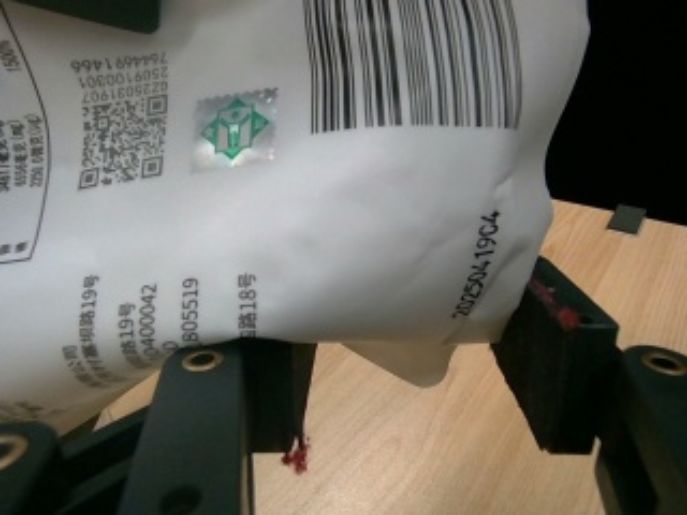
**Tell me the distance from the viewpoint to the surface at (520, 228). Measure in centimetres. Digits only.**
6.5

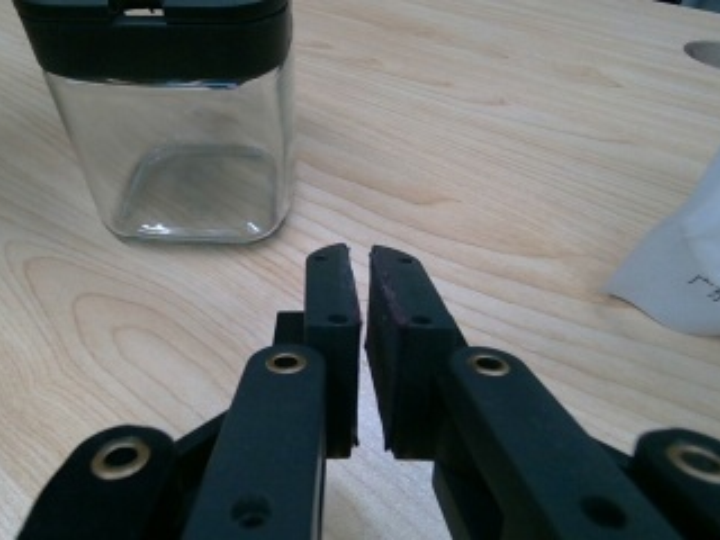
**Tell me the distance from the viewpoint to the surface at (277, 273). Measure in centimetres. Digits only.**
17.3

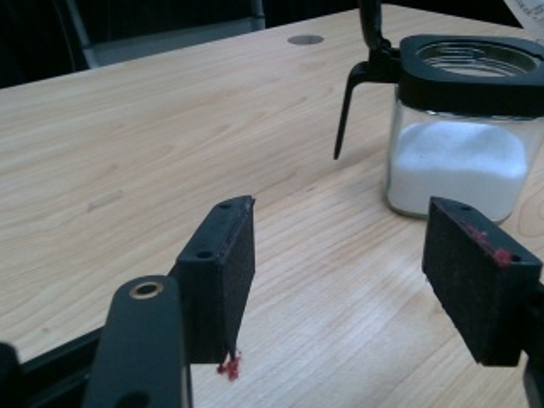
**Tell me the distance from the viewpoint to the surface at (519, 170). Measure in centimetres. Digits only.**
17.2

